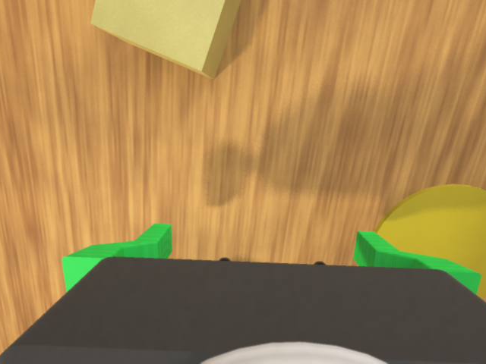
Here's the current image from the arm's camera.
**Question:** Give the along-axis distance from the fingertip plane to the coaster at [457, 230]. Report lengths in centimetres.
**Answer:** ~3.0 cm

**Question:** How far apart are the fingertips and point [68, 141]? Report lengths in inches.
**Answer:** ~5.6 in

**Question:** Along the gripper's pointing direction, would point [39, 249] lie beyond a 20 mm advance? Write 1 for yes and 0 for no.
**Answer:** 1

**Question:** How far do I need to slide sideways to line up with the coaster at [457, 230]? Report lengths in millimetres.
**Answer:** 130 mm to the right

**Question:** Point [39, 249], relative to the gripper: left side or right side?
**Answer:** left

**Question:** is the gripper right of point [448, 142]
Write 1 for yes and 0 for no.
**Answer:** 0

